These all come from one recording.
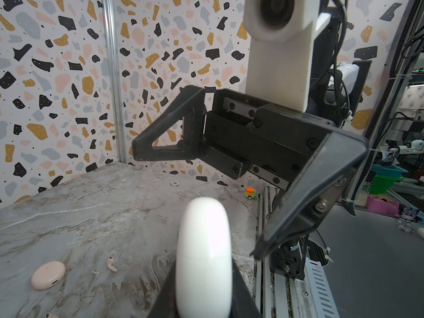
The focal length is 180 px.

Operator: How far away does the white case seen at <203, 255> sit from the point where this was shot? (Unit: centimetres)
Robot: approximately 5.8 cm
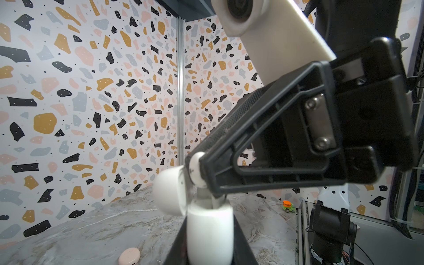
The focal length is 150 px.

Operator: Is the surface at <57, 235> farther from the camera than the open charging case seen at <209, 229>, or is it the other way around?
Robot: the surface at <57, 235>
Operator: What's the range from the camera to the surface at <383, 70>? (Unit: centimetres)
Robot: approximately 7.2 cm
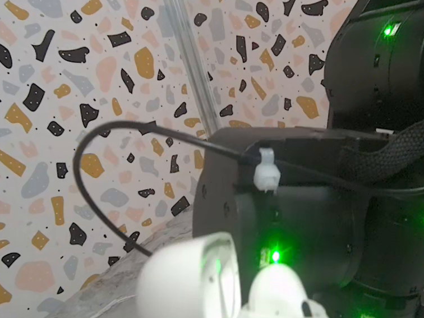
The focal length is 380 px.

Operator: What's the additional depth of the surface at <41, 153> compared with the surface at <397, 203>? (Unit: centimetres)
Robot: approximately 57.8 cm
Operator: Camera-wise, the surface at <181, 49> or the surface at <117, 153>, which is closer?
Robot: the surface at <117, 153>
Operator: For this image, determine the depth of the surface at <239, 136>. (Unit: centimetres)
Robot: approximately 14.9 cm
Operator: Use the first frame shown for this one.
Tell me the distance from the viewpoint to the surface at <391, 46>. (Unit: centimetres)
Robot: approximately 58.3 cm
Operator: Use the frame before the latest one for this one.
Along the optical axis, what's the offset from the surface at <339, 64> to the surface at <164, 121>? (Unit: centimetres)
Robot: approximately 82.3 cm
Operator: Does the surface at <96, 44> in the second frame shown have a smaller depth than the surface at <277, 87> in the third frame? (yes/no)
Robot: yes
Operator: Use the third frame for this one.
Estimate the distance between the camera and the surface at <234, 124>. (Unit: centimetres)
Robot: approximately 100.1 cm
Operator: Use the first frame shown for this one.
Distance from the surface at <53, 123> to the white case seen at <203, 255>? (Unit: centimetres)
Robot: approximately 79.0 cm
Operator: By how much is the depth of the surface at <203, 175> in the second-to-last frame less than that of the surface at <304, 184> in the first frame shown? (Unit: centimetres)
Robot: 2.7 cm
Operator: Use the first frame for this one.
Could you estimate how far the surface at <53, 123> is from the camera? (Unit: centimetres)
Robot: approximately 60.1 cm
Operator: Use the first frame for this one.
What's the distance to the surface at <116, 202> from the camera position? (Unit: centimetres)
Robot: approximately 56.1 cm
